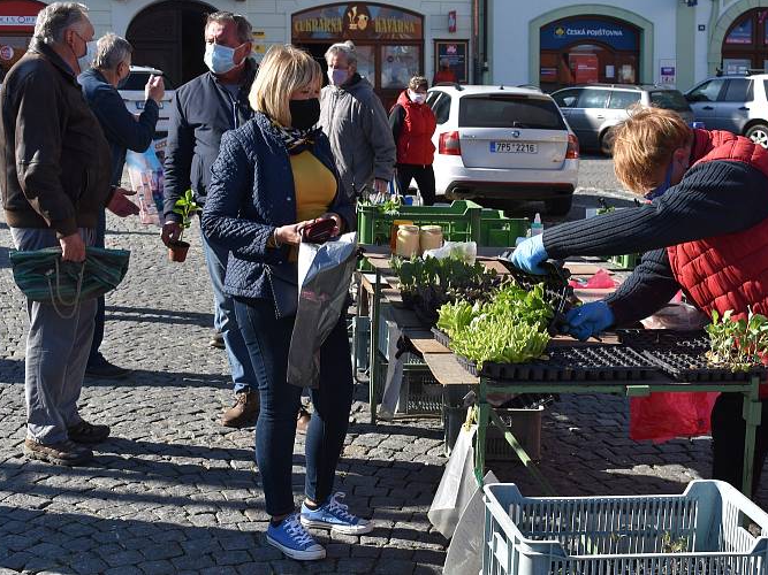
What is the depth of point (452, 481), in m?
4.473
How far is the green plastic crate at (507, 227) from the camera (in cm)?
675.4
